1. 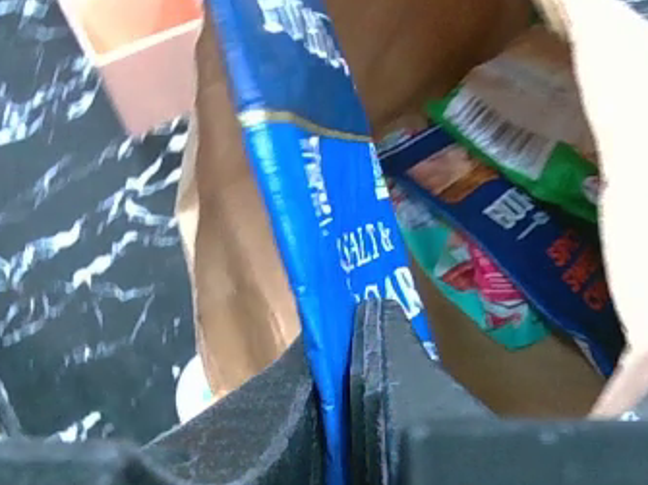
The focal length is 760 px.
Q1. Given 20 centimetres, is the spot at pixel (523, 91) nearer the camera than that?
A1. No

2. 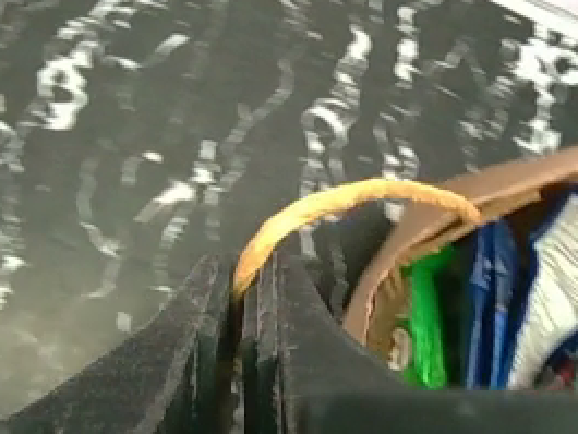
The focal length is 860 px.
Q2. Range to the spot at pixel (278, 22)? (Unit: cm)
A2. About 53.5 centimetres

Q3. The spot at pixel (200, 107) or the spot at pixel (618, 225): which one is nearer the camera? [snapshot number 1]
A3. The spot at pixel (618, 225)

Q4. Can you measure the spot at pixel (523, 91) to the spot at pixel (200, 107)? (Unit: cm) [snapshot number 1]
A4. About 21.4 centimetres

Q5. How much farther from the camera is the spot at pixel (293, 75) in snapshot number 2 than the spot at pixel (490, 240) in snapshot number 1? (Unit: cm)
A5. 9.6 centimetres

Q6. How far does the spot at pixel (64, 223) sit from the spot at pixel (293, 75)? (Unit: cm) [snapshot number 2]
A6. About 16.7 centimetres

